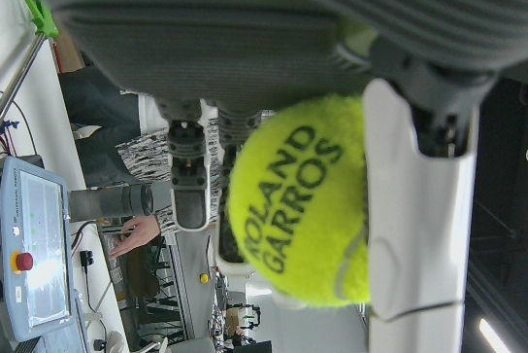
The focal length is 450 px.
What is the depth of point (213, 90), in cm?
9.4
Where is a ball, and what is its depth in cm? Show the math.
Position in the image: (297, 205)
Opposite edges: (294, 105), (299, 298)
Span in pixels = sqrt((299 - 294)**2 + (298 - 105)**2) = 193 px
Actual span ~ 4.4 cm
Distance from the camera = focal length * actual span / span in pixels = 450 * 4.4 / 193 = 10.3 cm
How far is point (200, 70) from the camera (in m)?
0.09
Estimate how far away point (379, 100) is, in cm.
7.0
